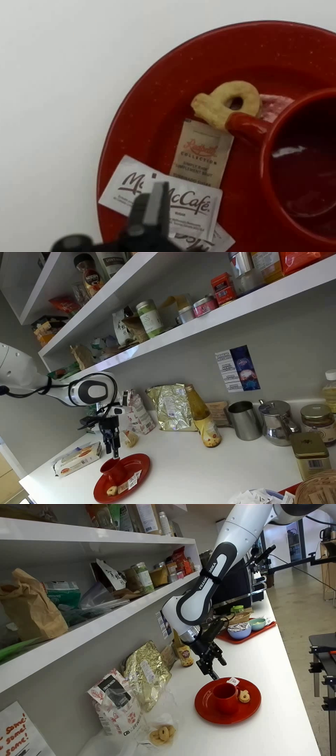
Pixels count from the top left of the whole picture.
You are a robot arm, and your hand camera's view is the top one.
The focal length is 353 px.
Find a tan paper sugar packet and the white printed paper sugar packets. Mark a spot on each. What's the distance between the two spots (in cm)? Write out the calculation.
Tan paper sugar packet: at (202, 151), depth ≈ 28.0 cm
White printed paper sugar packets: at (191, 208), depth ≈ 26.8 cm
Gap in the image plane ≈ 4.4 cm
Depth gap = 28.0 - 26.8 = 1.2 cm
Total distance = √(gap in the image plane² + depth gap²) = √(4.4² + 1.2²) = 4.6 cm
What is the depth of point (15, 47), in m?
0.30
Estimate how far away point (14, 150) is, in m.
0.30
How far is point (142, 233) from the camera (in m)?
0.11
